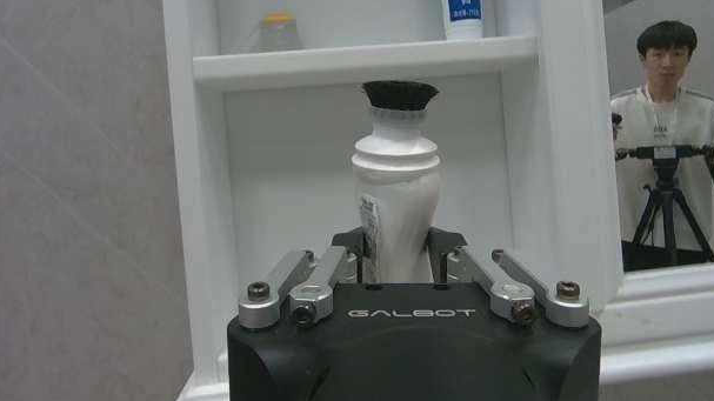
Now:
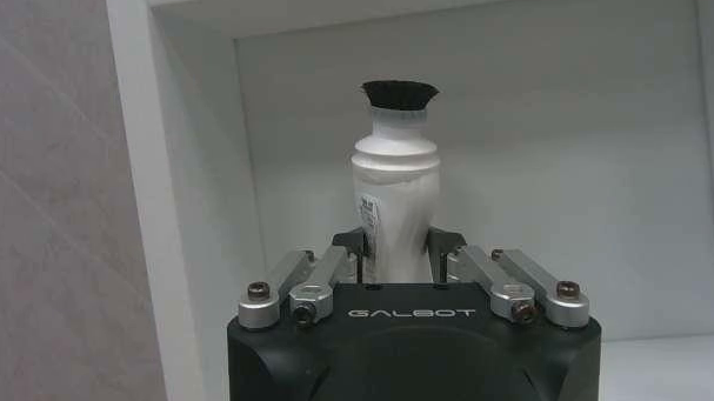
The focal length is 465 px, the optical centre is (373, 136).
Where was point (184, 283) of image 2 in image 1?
[204, 239]
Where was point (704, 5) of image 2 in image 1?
[504, 91]
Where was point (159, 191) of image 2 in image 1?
[193, 185]
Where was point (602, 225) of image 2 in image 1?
[449, 217]
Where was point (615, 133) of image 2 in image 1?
[457, 162]
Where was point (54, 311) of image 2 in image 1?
[69, 279]
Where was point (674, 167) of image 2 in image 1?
[490, 183]
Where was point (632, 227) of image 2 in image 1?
[466, 218]
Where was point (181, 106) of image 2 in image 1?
[204, 136]
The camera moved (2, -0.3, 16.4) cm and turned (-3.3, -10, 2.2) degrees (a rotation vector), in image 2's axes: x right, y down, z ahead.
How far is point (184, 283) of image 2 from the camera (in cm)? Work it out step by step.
Same point in image 1: (204, 239)
Lens distortion: small
Without the rotation = (204, 239) rotated by (3.3, 10, -2.2) degrees = (296, 212)
Disparity in x = 296 - 184 = 112 px
Pixels from centre = 296 - 373 = -77 px
Depth = (focal length * move right - pixels from centre * move ahead) / disparity = (465 * 2 - (-77) * 16.4) / 112 = (930 - (-1262.8)) / 112 = 2192.8 / 112 = 19.6 cm
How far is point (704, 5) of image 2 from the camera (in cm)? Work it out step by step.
Same point in image 1: (504, 91)
Lens distortion: small
Without the rotation = (504, 91) rotated by (3.3, 10, -2.2) degrees = (596, 53)
Disparity in x = 596 - 704 = -108 px
Pixels from centre = 596 - 373 = 223 px
Depth = (focal length * move right - pixels from centre * move ahead) / disparity = (465 * 2 - 223 * 16.4) / (-108) = (930 - 3657.2) / (-108) = -2727.2 / (-108) = 25.3 cm
